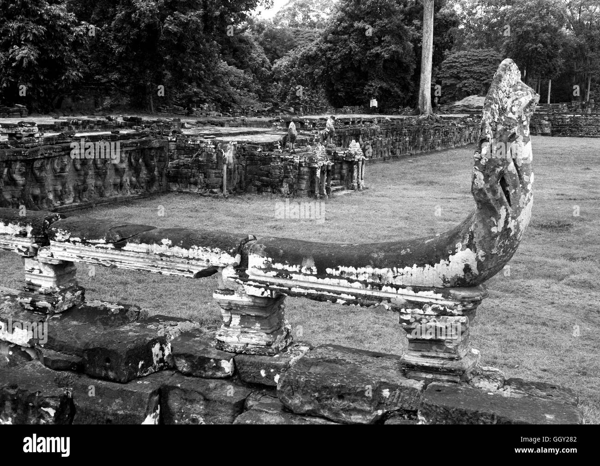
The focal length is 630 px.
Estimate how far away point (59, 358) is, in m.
3.314
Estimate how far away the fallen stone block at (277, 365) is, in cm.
315.0
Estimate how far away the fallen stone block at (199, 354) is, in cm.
325.2
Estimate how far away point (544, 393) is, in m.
2.789
